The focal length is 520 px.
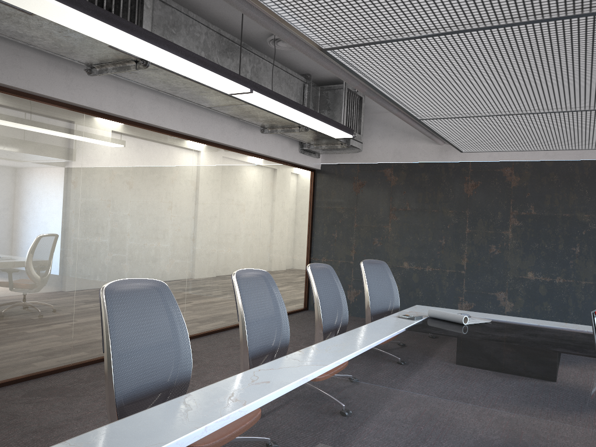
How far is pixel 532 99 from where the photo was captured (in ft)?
10.6

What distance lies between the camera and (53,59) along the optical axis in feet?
14.4

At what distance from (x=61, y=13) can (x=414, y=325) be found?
3039 millimetres

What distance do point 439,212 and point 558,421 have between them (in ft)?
20.0

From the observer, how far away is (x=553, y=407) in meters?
2.16

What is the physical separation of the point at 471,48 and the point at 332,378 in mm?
1665

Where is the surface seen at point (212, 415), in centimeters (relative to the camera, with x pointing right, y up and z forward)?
(-31, -69, 186)

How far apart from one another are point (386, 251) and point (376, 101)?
3395 millimetres

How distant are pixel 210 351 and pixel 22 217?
8.05ft

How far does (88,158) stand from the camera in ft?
16.1

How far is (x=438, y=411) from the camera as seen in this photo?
2035mm

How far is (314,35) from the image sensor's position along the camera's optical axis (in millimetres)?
2337

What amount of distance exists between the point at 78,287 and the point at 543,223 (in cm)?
600

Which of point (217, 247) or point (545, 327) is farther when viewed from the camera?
point (217, 247)

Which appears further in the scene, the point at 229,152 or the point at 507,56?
the point at 229,152

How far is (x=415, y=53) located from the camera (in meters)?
2.51

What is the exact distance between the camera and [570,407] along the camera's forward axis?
7.14 feet

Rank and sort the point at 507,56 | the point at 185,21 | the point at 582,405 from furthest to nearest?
the point at 185,21, the point at 507,56, the point at 582,405

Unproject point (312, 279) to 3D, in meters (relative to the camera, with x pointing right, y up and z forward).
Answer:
(0.11, -0.41, 3.81)

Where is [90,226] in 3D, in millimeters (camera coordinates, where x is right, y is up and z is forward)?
(-1990, -31, 4951)

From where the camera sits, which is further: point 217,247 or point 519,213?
point 519,213

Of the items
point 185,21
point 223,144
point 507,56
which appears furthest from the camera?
point 223,144

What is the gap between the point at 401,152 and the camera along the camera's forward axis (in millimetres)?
8212
